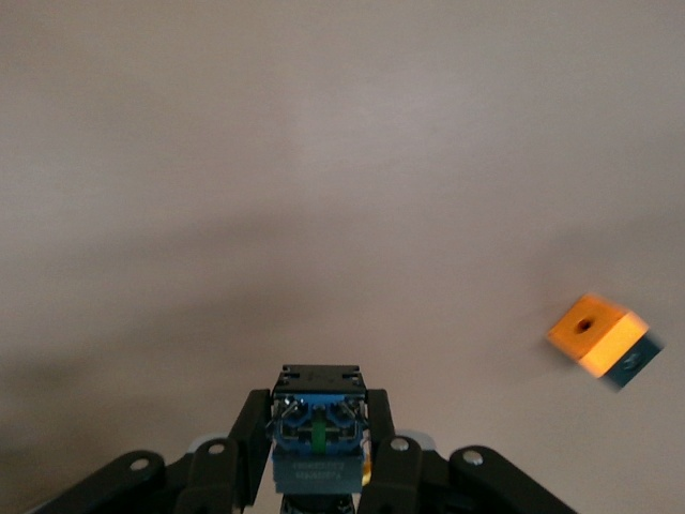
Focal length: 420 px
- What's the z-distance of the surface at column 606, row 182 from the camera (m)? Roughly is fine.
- 0.48 m
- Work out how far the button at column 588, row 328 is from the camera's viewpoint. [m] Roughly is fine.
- 0.48 m
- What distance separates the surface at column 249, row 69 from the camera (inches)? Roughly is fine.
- 17 in
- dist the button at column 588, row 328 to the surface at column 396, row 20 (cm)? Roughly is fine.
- 41 cm
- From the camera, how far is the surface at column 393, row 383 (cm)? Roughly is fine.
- 52 cm
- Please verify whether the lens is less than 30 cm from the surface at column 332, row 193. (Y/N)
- N
